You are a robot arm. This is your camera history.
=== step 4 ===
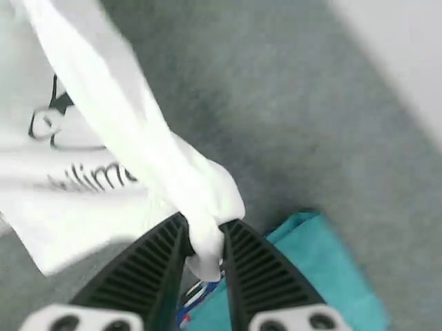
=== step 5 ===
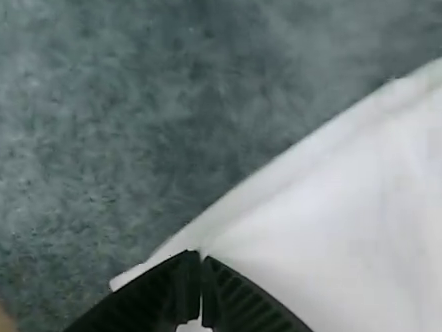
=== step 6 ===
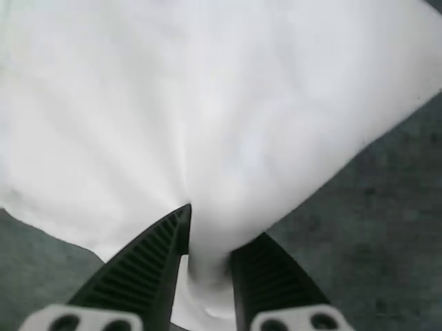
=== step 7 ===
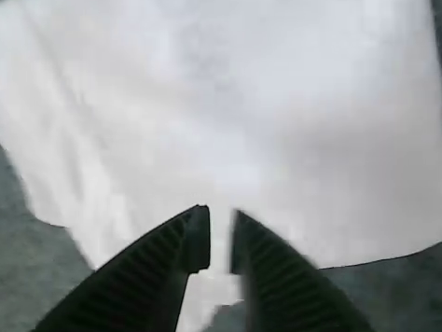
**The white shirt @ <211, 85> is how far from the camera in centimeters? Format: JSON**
{"answer_cm": 17.6}

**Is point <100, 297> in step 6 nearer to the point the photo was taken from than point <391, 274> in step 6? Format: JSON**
{"answer": true}

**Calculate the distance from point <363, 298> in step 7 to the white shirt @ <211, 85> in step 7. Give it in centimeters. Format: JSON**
{"answer_cm": 13.3}

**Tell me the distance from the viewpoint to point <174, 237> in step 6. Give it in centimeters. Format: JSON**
{"answer_cm": 10.9}

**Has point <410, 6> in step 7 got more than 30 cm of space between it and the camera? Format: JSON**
{"answer": false}

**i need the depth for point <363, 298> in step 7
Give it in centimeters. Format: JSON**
{"answer_cm": 21.4}

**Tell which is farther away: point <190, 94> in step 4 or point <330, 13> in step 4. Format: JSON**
{"answer": "point <330, 13> in step 4"}

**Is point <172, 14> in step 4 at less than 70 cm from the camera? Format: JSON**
{"answer": true}

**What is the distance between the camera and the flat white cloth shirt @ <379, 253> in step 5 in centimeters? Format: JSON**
{"answer_cm": 13.3}

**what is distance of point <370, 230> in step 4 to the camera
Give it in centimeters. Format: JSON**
{"answer_cm": 40.7}

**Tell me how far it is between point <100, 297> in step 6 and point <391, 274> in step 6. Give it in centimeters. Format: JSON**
{"answer_cm": 17.2}

